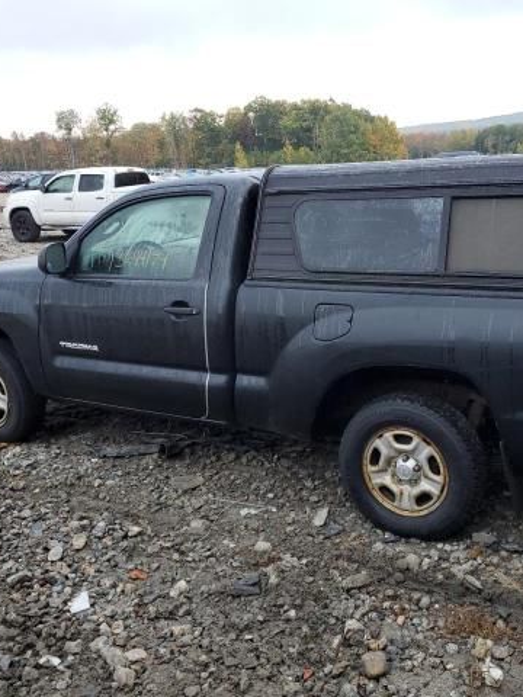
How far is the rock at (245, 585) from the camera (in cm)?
331.1
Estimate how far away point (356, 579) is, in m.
3.31
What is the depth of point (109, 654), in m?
2.91
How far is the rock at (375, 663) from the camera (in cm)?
278.7
